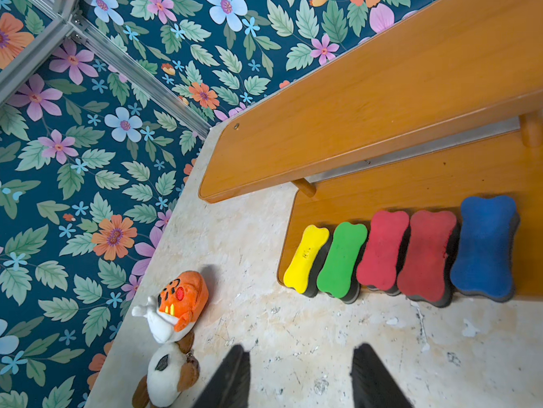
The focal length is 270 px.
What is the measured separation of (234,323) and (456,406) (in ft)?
0.86

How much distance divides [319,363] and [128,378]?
401mm

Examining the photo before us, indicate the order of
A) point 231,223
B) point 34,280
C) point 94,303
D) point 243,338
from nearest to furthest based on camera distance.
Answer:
point 243,338 → point 231,223 → point 34,280 → point 94,303

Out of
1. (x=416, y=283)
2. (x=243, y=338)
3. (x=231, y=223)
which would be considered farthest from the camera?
(x=231, y=223)

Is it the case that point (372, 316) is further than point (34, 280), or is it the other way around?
point (34, 280)

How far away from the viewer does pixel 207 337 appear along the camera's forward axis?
0.40 metres

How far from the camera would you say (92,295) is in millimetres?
677

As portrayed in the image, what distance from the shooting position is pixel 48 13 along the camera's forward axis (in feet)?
2.19

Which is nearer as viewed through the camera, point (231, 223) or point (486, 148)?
point (486, 148)

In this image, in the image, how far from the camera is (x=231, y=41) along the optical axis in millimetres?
620

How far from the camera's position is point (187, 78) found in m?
0.76

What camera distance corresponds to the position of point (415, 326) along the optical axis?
0.22 meters

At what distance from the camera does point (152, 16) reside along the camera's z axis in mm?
630

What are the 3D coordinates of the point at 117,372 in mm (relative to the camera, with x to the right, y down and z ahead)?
(-287, 295, 533)

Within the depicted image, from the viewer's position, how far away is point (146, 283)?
63.0 centimetres

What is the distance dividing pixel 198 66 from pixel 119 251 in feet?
1.60

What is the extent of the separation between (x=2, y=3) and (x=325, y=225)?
82.4 centimetres

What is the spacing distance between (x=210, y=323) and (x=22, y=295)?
0.47m

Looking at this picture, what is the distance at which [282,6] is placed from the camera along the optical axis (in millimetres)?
521

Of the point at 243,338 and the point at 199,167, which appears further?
the point at 199,167

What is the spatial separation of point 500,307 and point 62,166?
82.6 centimetres

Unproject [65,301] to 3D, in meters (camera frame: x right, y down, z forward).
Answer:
(-0.458, 0.203, 0.643)

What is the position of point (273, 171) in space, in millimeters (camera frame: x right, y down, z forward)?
(3, -22, 201)
